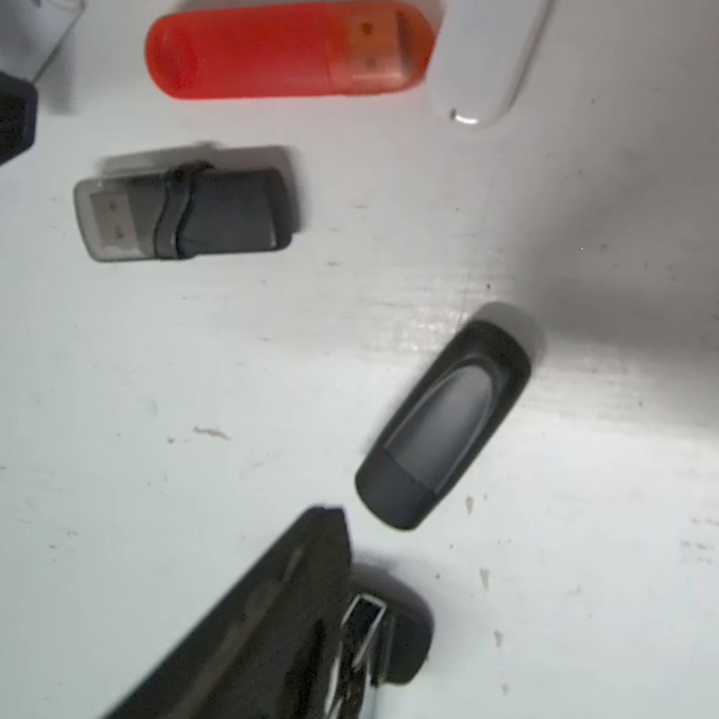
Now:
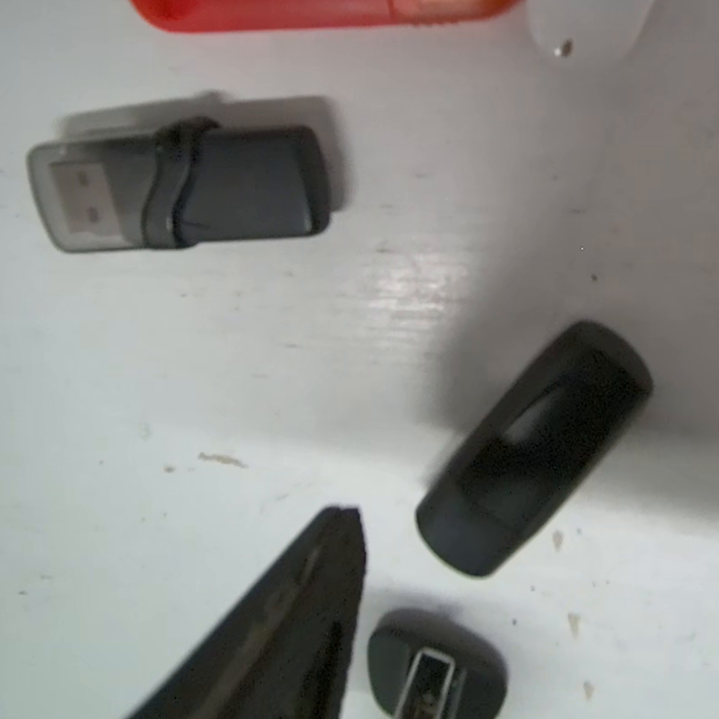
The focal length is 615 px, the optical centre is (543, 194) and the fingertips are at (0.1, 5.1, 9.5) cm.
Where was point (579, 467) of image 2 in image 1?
[482, 440]
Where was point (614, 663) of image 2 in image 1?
[518, 614]
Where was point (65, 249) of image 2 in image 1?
[98, 259]
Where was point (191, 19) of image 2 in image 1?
[193, 90]
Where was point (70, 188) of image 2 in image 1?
[103, 213]
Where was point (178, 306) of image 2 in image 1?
[180, 306]
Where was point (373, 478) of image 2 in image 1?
[325, 449]
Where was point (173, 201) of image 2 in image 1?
[176, 223]
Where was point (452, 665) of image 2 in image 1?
[383, 608]
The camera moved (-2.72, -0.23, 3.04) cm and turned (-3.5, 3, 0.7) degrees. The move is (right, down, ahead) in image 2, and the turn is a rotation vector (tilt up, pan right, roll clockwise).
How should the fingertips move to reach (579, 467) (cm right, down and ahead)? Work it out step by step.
In image 1: (482, 440)
Lens distortion: small
With the camera's turn undone = (482, 440) rotated by (3.5, -3, -0.7) degrees = (454, 400)
Shift in x = 454 - 579 = -125 px
Pixels from centre = 454 - 543 = -89 px
Depth = (focal length * move right - pixels from centre * move ahead) / shift = (615 * (-2.72) - (-89) * 3.04) / (-125) = (-1672.8 - (-270.56)) / (-125) = -1402.24 / (-125) = 11.2 cm
Right of the camera ~ 0.6 cm
Down from the camera ~ 4.6 cm
From the fingertips = (right, down, depth) - fingertips = (0.6, 4.6, 11.2) - (0.1, 5.1, 9.5) = (0.5, -0.5, 1.7) cm
Between the fingers? no
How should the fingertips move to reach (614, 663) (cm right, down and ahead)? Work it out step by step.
In image 1: (518, 614)
Lens distortion: small
With the camera's turn undone = (518, 614) rotated by (3.5, -3, -0.7) degrees = (492, 563)
Shift in x = 492 - 614 = -122 px
Pixels from centre = 492 - 543 = -51 px
Depth = (focal length * move right - pixels from centre * move ahead) / shift = (615 * (-2.72) - (-51) * 3.04) / (-122) = (-1672.8 - (-155.04)) / (-122) = -1517.76 / (-122) = 12.4 cm
Right of the camera ~ 1.4 cm
Down from the camera ~ 8.8 cm
From the fingertips = (right, down, depth) - fingertips = (1.4, 8.8, 12.4) - (0.1, 5.1, 9.5) = (1.3, 3.7, 2.9) cm
Between the fingers? no
